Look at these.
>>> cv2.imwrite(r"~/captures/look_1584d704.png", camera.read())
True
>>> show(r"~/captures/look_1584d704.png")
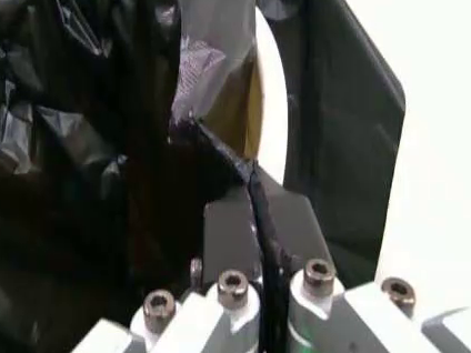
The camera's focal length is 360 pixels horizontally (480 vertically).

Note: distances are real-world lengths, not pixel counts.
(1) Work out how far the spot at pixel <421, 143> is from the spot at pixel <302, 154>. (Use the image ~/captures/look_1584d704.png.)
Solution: 0.130 meters
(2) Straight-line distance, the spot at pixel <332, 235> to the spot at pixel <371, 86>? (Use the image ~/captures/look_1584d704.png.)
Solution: 0.119 meters
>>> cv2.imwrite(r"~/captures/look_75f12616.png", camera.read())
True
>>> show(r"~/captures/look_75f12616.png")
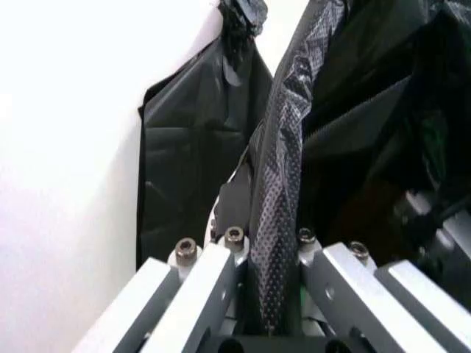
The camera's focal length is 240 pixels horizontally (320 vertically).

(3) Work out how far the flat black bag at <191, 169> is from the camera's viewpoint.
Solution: 0.393 meters
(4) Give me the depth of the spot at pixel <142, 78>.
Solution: 0.388 meters
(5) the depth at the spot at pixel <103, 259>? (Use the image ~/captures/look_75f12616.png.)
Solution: 0.419 meters
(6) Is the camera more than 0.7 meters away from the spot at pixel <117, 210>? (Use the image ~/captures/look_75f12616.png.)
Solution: no
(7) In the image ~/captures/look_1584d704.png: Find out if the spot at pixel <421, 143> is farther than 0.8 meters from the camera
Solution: no
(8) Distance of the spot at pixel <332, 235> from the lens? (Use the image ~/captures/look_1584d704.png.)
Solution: 0.382 meters
